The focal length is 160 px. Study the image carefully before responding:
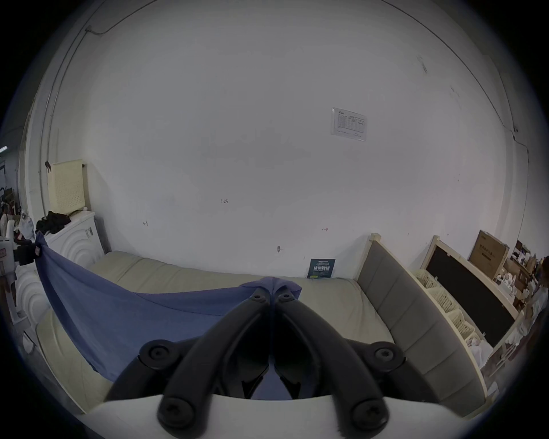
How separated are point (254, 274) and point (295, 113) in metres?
1.03

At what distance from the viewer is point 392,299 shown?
1.988 ft

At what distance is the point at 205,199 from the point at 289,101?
728mm

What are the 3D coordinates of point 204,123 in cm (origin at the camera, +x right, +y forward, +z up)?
(-39.1, 75.0, 54.0)

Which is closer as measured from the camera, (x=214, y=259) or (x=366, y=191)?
(x=366, y=191)

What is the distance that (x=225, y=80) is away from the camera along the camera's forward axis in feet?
2.17

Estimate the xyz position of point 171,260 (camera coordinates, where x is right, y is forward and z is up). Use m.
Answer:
(-0.776, 1.044, -0.309)

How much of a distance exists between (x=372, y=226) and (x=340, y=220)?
0.825 feet

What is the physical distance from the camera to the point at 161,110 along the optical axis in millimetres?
695

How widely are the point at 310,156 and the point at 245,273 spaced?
85.2 centimetres

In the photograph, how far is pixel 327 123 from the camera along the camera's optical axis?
756 mm

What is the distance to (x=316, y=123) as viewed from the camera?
757 millimetres

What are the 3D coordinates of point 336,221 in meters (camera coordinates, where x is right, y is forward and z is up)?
(0.379, 0.948, -0.014)

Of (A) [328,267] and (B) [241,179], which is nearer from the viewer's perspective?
(B) [241,179]

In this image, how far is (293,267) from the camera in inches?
41.64

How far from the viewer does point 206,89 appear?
2.220ft

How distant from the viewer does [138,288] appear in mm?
685

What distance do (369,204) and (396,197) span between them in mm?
230

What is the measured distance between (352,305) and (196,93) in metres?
1.51

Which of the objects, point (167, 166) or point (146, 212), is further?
point (146, 212)

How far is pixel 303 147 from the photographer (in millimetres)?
806
